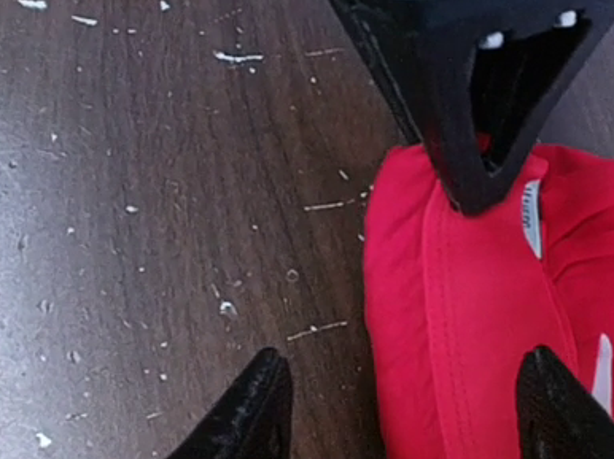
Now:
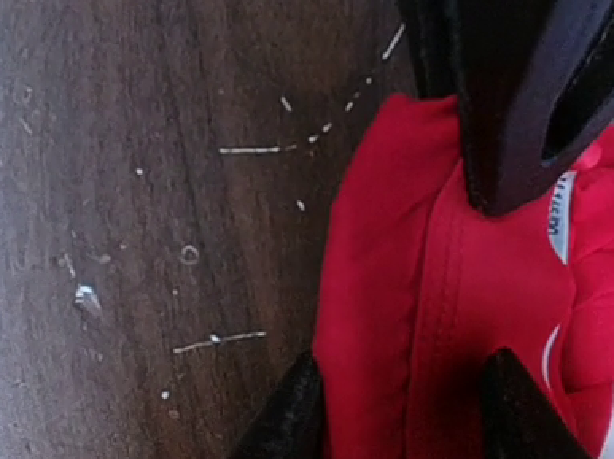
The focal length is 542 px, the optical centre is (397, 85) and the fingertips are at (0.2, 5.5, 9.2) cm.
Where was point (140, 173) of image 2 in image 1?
[256, 228]
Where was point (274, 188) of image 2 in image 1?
[342, 228]
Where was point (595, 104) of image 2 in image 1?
[515, 133]
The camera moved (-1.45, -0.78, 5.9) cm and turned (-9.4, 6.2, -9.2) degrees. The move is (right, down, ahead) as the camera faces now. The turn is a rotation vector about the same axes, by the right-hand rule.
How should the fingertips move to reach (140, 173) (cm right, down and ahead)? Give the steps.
Same point in image 1: (256, 228)
Lens distortion: significant, but it mostly cancels in the depth
Corrected for the turn = (256, 228) rotated by (9.4, -6.2, 9.2) degrees = (182, 111)
Disparity in y = 111 − 173 = -62 px
Pixels from centre = 111 − 85 = 26 px
Depth = (focal length × move down − pixels from centre × move ahead) / disparity = (542 × (-0.78) − 26 × 5.9) / (-62) = (-422.76 − 153.4) / (-62) = -576.16 / (-62) = 9.3 cm
Right of the camera ≈ -4.8 cm
Down from the camera ≈ 1.7 cm
Offset = (right, down, depth) − fingertips = (-4.8, 1.7, 9.3) − (0.2, 5.5, 9.2) = (-5.0, -3.8, 0.1) cm
Is that point where the fingertips would close? no
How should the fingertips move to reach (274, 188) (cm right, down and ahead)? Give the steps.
Same point in image 1: (342, 228)
Lens distortion: small
Corrected for the turn = (342, 228) rotated by (9.4, -6.2, 9.2) degrees = (269, 123)
Disparity in y = 123 − 188 = -65 px
Pixels from centre = 123 − 85 = 38 px
Depth = (focal length × move down − pixels from centre × move ahead) / disparity = (542 × (-0.78) − 38 × 5.9) / (-65) = (-422.76 − 224.2) / (-65) = -646.96 / (-65) = 10.0 cm
Right of the camera = (x − centre x) × depth / focal length = (274 − 397) × 10.0 / 542 = -2.3 cm
Down from the camera = (y − centre y) × depth / focal length = (188 − 85) × 10.0 / 542 = 1.9 cm
Offset = (right, down, depth) − fingertips = (-2.3, 1.9, 10.0) − (0.2, 5.5, 9.2) = (-2.5, -3.6, 0.8) cm
Is that point where the fingertips would close? no
